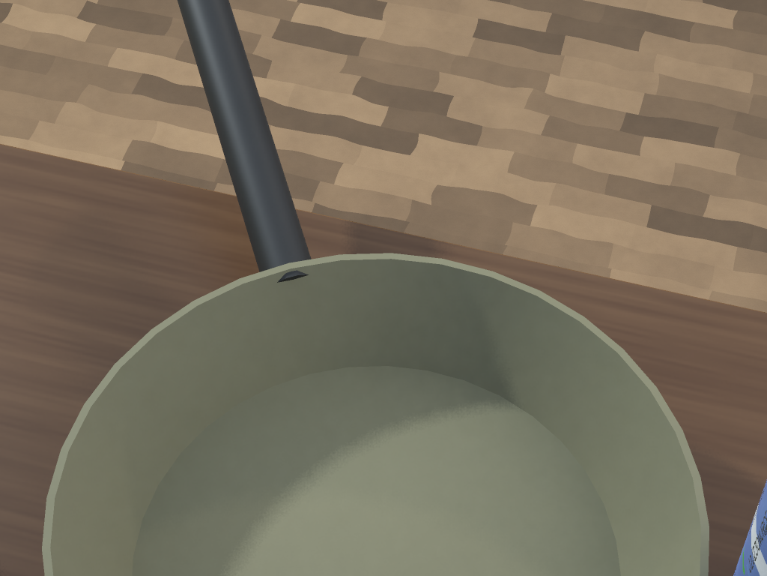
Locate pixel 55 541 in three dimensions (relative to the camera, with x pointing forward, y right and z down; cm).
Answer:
(61.3, -11.8, 9.1)

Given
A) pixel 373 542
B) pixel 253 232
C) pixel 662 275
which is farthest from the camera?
pixel 662 275

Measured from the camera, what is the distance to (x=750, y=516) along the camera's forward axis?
26.33 inches

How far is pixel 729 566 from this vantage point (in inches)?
25.80

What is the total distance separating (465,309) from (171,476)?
0.443ft

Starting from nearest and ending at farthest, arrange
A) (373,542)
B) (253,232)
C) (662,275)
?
1. (373,542)
2. (253,232)
3. (662,275)

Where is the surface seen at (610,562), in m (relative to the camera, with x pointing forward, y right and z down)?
(0.652, 0.086, 0.105)

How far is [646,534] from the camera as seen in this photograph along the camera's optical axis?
641mm

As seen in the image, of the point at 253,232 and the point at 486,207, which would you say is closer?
the point at 253,232

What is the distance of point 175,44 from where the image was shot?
1876mm

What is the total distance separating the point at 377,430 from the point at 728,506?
14.2 centimetres

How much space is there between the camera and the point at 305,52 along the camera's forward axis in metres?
1.869

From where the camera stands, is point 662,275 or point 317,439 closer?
point 317,439

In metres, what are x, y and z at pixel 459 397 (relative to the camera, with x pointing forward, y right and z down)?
(0.697, 0.031, 0.045)

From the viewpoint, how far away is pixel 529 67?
1.856 metres

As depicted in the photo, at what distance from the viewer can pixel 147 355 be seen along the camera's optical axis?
2.179ft

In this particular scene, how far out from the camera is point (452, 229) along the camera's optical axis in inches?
67.61

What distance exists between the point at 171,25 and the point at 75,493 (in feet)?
4.330

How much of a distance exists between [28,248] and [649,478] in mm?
290

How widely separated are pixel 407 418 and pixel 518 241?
3.380 ft

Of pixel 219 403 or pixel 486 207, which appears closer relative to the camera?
pixel 219 403

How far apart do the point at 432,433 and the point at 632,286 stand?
0.384 ft

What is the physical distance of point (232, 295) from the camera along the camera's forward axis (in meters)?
0.680
